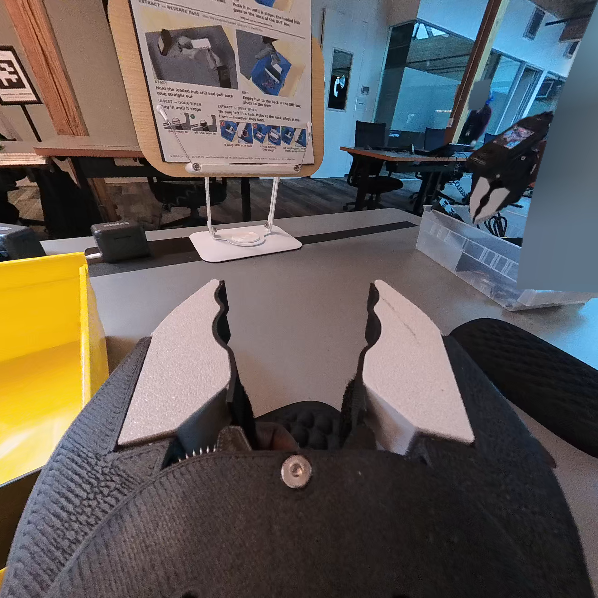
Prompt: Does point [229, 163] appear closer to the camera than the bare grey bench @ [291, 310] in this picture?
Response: no

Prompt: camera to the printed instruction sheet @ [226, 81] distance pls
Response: 411 millimeters

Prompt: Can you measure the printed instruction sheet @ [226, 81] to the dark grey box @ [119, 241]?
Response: 324 millimeters

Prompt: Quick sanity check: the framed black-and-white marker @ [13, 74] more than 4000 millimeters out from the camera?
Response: no

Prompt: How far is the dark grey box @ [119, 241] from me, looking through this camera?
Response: 444 millimeters

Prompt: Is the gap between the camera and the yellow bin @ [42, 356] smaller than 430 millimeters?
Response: yes

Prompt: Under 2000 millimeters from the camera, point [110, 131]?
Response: no

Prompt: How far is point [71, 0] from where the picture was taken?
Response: 4095 millimeters

